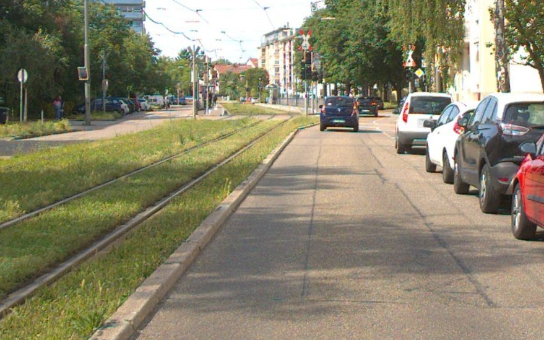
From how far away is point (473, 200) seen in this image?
1493cm

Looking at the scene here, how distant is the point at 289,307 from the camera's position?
7228 mm

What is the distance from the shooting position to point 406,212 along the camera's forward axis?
1314 cm

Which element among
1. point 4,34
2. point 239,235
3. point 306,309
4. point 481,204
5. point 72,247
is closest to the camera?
point 306,309

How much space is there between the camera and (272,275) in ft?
28.1

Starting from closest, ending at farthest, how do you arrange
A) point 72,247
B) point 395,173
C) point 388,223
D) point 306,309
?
point 306,309, point 72,247, point 388,223, point 395,173

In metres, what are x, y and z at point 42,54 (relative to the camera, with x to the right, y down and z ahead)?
(-13.96, -6.74, 61.76)

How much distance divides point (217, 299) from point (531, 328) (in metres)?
2.35

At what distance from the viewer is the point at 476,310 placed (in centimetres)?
727

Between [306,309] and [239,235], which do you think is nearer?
[306,309]

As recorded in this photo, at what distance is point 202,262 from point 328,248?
4.76 feet

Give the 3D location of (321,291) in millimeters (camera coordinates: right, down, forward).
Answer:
(390, 900, 7857)

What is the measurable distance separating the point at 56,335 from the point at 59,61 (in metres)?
70.0

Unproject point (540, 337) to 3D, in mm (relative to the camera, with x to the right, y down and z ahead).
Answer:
(1728, 1029, 6409)

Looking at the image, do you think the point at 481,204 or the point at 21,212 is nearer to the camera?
the point at 21,212

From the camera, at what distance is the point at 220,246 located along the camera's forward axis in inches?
403

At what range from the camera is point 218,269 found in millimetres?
8869

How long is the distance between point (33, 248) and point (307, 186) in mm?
7596

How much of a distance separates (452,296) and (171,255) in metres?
2.88

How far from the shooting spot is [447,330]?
6.49 meters

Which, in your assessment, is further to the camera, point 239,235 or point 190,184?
point 190,184

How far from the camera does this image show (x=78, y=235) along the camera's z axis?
35.3 ft

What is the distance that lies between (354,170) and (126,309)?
14.0m
